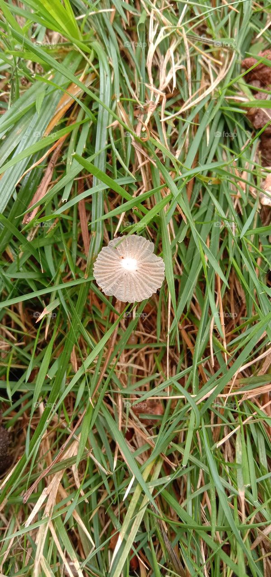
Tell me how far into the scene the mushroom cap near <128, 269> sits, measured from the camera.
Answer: Roughly 166mm
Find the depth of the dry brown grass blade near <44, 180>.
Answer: Roughly 181mm
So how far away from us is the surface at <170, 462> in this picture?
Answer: Roughly 175mm
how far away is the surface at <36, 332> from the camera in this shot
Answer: Roughly 190mm
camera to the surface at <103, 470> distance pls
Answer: Roughly 173mm
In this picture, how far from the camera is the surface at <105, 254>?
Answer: Roughly 167mm
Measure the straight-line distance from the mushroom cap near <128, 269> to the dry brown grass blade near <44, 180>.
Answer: Roughly 47mm
